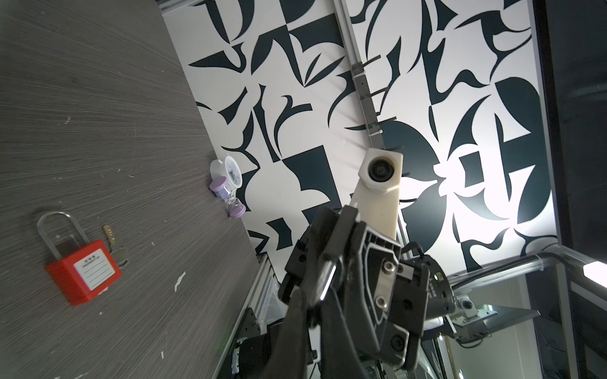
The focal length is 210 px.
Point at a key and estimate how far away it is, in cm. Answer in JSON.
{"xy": [119, 251], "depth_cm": 26.2}
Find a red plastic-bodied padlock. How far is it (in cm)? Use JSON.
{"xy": [83, 273], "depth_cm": 20.8}
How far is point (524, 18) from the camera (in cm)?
57.1
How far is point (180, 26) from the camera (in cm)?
58.9
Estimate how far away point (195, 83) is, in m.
0.616
